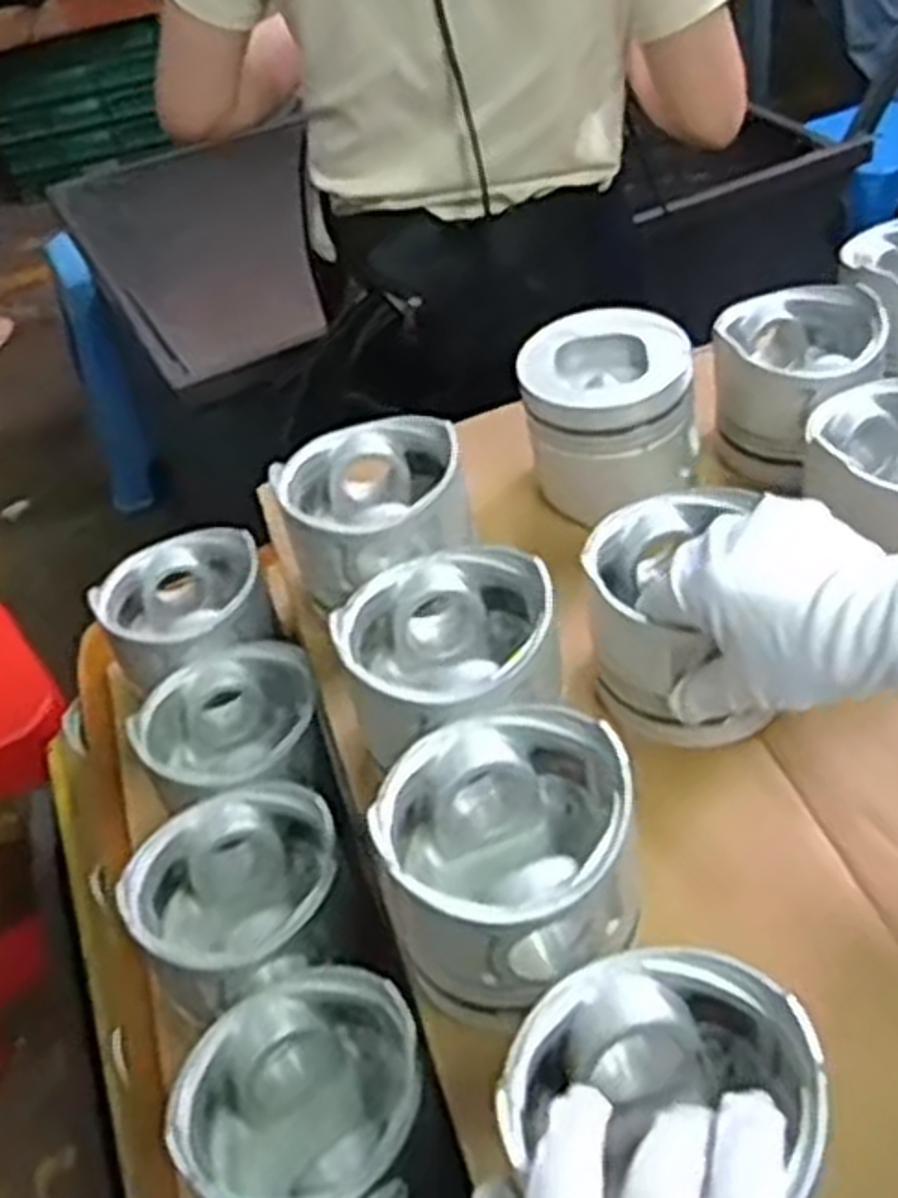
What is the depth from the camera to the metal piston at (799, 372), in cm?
76.2
